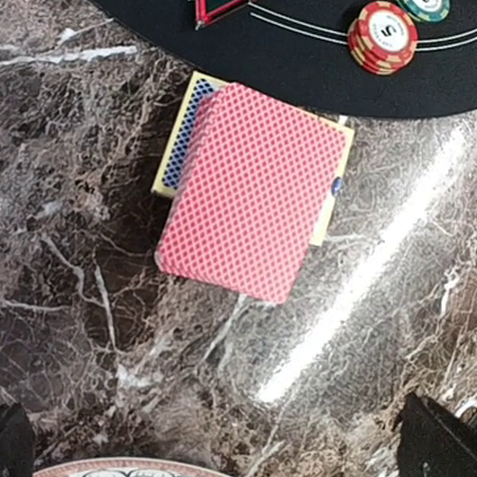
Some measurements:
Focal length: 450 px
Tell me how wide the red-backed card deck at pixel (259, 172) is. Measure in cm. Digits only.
6.6
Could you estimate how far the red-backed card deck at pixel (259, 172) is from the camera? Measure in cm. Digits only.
20.6
